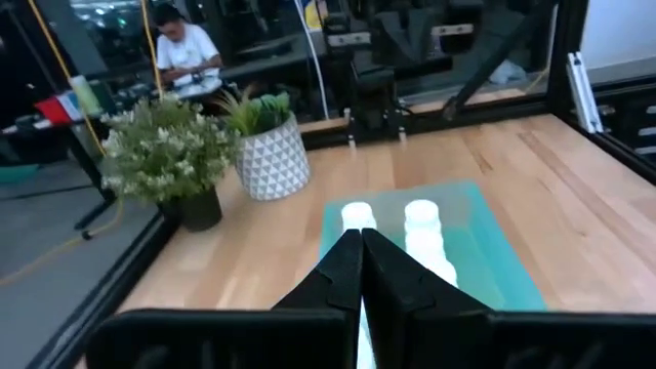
Can I get the width of the white patterned pot in cm? Tell me briefly. Around 12.7 centimeters, I'd say.
Which is further into the scene, the plant near (169, 145) or the white patterned pot? Tell me briefly. the white patterned pot
how far is the white patterned pot near (272, 165) from the plant near (169, 145) in real life
Use cm. Tell me briefly. They're about 17.1 centimeters apart.
